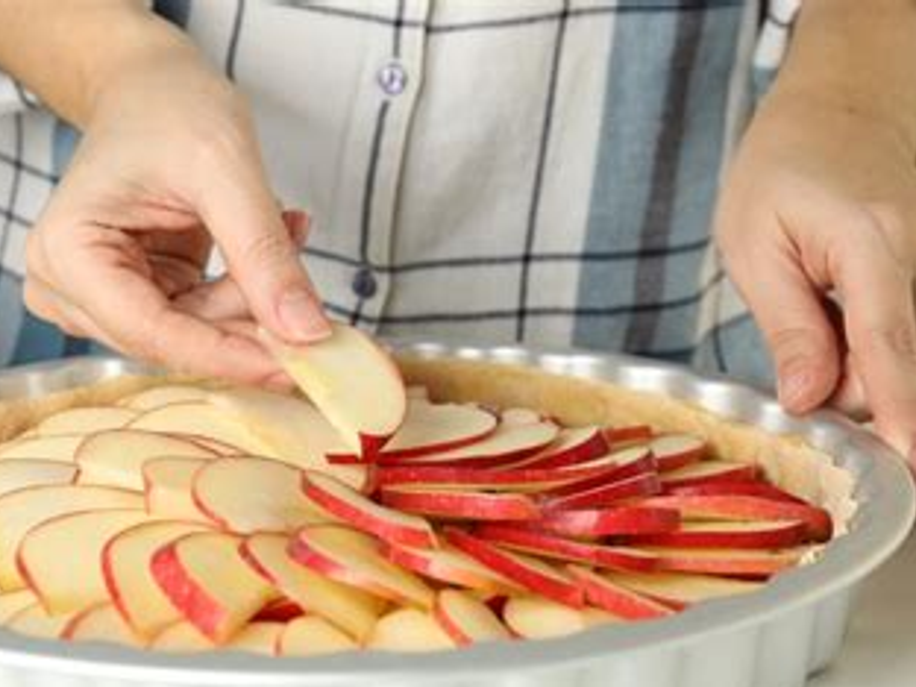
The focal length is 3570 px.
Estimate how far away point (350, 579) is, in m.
0.84
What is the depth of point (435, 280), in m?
1.18
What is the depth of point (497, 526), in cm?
89.4
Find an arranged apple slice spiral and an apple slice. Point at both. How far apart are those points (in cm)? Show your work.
Arranged apple slice spiral: pixel (318, 521), depth ≈ 88.9 cm
Apple slice: pixel (747, 512), depth ≈ 90.5 cm
Difference in the image plane ≈ 10.9 cm
Depth difference = 90.5 − 88.9 = 1.6 cm
Distance = √(difference in the image plane² + depth difference²) = √(10.9² + 1.6²) = 11.0 cm
